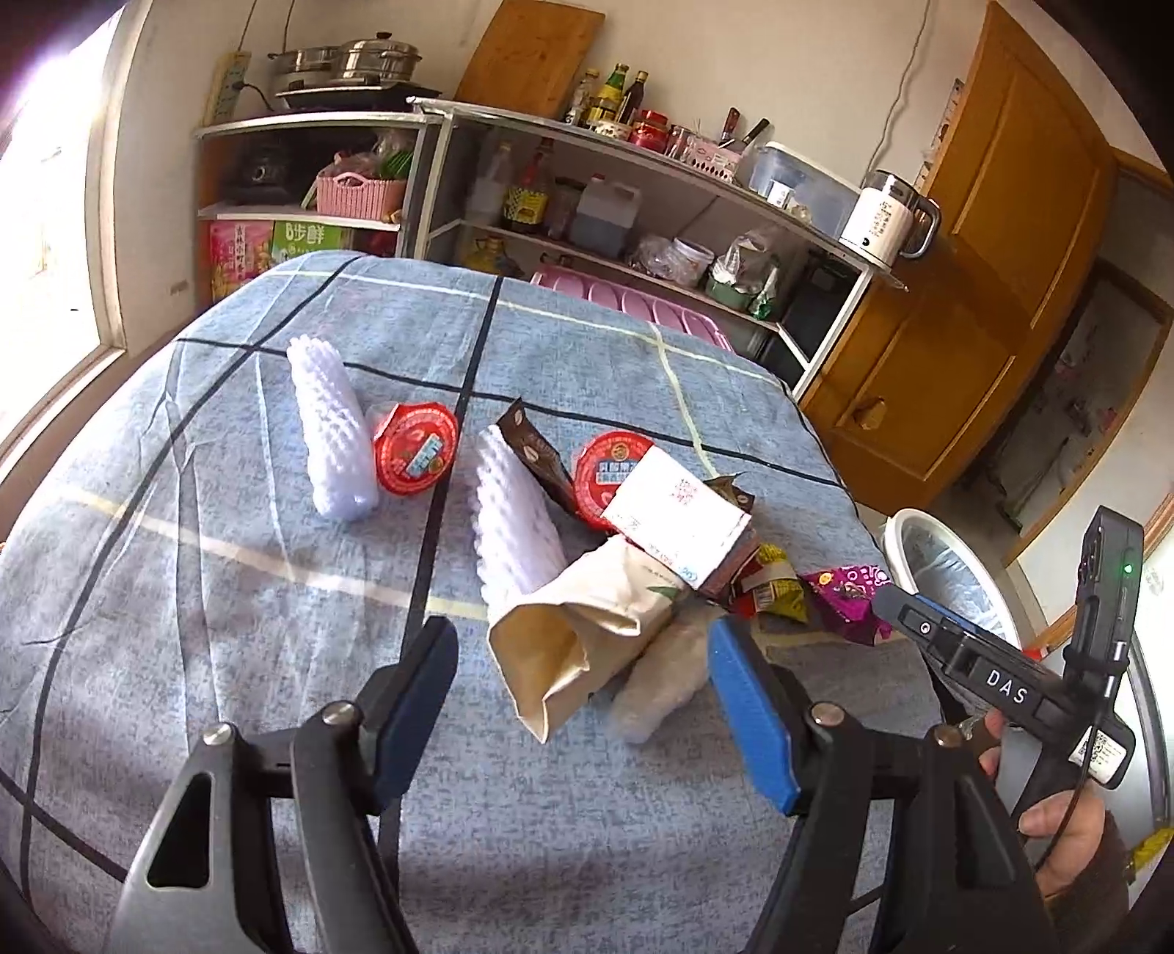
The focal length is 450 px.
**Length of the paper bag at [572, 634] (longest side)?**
Approximately 6.9 cm.

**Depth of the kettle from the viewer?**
It's roughly 68.9 cm from the lens.

